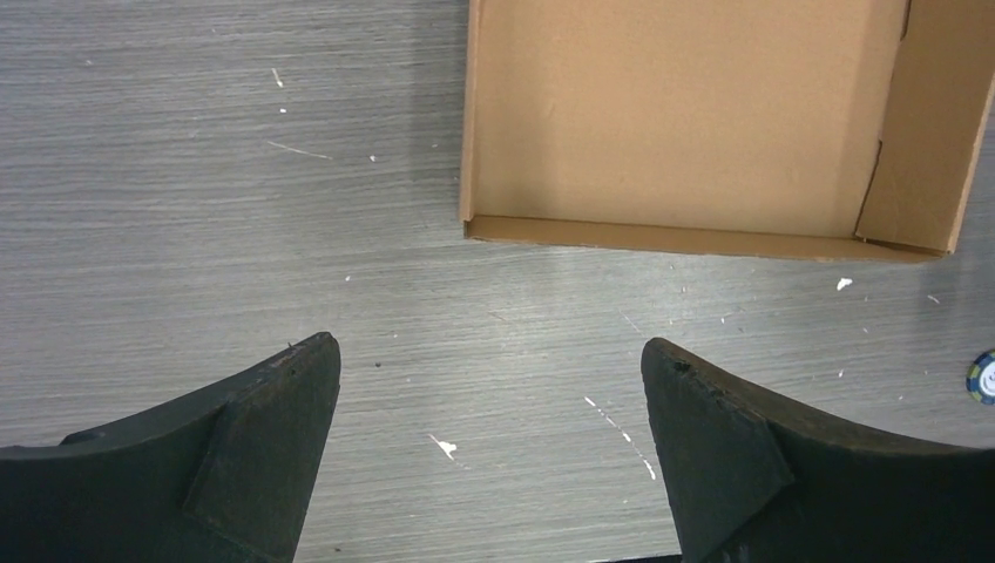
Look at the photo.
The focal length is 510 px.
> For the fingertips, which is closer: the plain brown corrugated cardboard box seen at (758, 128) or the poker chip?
The closer one is the plain brown corrugated cardboard box.
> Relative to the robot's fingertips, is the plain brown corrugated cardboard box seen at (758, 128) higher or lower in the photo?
The plain brown corrugated cardboard box seen at (758, 128) is higher in the photo.
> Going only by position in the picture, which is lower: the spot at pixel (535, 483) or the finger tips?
In the picture, the spot at pixel (535, 483) appears lower than the finger tips.
